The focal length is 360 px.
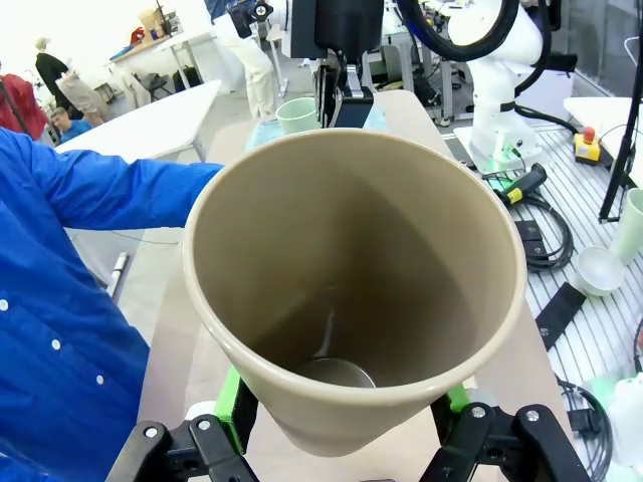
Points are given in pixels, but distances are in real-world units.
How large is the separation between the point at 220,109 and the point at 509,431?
380.1 centimetres

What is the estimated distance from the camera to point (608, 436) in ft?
1.231

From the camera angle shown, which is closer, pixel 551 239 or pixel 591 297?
pixel 591 297

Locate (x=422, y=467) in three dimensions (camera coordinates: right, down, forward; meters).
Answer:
(0.116, 0.250, 0.350)

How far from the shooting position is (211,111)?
3.452m

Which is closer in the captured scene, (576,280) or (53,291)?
(53,291)

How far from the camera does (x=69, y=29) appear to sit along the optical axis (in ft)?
11.014

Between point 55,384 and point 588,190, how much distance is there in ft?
3.845

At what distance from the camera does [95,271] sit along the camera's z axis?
1900mm

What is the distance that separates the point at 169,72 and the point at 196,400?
405.8 centimetres

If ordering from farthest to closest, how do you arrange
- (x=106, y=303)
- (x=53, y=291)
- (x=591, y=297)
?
(x=591, y=297) → (x=106, y=303) → (x=53, y=291)

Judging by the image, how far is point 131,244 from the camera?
7.284 ft

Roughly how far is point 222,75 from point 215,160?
3.262 m

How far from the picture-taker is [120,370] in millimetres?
487

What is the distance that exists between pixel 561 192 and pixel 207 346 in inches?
34.79

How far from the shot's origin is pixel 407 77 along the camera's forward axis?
220.8cm

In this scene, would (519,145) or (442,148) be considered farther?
(519,145)

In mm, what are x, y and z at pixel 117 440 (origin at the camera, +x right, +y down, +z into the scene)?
(-301, 285, 426)

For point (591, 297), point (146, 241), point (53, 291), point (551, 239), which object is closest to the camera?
point (53, 291)

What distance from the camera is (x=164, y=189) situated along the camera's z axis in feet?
1.678

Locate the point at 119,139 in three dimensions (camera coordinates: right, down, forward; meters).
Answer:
(-0.827, -0.446, 1.294)

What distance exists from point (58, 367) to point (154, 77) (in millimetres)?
3903

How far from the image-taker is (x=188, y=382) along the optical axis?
1.620ft
